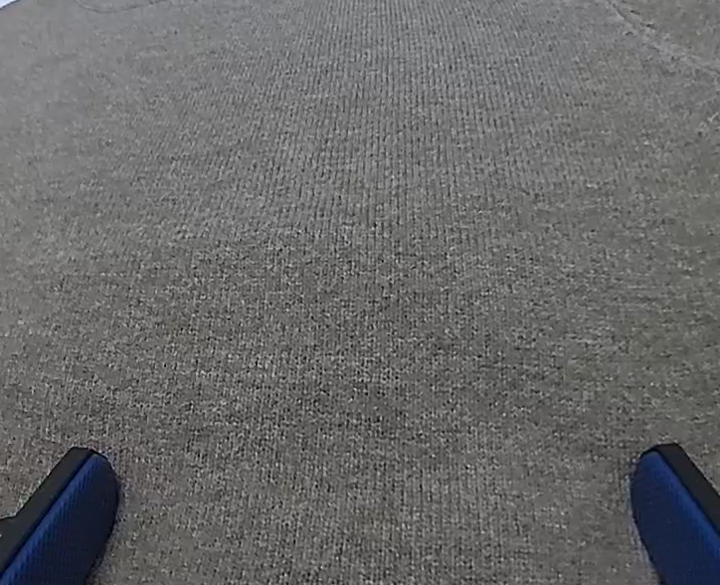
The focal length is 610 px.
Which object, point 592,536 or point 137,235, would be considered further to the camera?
point 137,235

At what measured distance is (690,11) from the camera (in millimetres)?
177

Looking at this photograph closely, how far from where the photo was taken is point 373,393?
0.103 m

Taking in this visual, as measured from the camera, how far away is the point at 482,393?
9.9cm

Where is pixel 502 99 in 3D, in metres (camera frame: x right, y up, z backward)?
(0.037, 0.050, -0.152)

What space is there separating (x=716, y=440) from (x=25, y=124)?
224 millimetres

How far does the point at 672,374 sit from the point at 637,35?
0.402 feet

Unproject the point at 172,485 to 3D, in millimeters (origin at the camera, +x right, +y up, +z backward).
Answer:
(-31, -32, -95)

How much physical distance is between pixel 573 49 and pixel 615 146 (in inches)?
1.86

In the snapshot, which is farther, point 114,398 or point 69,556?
point 114,398

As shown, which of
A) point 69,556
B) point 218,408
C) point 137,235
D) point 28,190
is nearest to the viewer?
point 69,556

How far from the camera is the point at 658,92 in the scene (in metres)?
0.146

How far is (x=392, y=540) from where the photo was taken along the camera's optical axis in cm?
8.6

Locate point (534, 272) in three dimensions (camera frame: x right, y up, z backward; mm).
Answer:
(33, 4, -114)

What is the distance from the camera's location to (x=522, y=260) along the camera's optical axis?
0.116 metres

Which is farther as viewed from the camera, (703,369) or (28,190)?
(28,190)

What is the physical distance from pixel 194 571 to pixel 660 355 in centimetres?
8.5

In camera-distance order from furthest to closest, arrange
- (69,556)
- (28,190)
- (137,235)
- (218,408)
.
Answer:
(28,190), (137,235), (218,408), (69,556)

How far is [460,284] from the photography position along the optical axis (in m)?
0.114

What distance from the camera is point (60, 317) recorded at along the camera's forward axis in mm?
124

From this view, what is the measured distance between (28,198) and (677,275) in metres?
0.167

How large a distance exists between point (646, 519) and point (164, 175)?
134mm

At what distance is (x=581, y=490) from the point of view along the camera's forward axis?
0.287 feet
